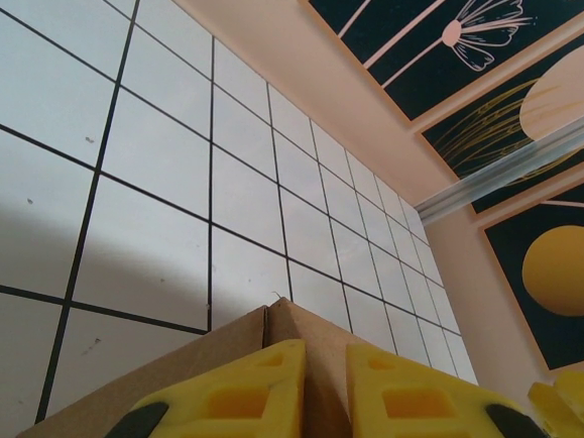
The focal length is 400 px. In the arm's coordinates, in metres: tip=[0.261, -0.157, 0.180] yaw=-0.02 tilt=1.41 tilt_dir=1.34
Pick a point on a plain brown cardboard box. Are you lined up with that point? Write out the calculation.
Plain brown cardboard box: pixel (71, 433)
Spot straight below the gripper: (324, 361)
Offset right in the picture ≈ -0.005 m
Offset up in the picture ≈ 0.008 m, ignoring height (the point only appears below the landing spot because of the viewpoint)
Picture right, in the arm's axes = (cos(yaw), sin(yaw)) = (cos(-0.02), sin(-0.02)) = (1.000, -0.020)
Picture up, in the arm's axes = (-sin(yaw), cos(yaw)) = (0.020, 1.000)
Move = offset right · picture right + offset up · picture up = -0.005 · (1.000, -0.020) + 0.008 · (0.020, 1.000) = (-0.005, 0.008) m
New position = tip + move = (0.261, -0.157) + (-0.005, 0.008) = (0.256, -0.149) m
Length of the move = √((-0.005)² + 0.008²) = 0.009 m
Lined up (within 0.02 m)? 0.009 < 0.02, so yes
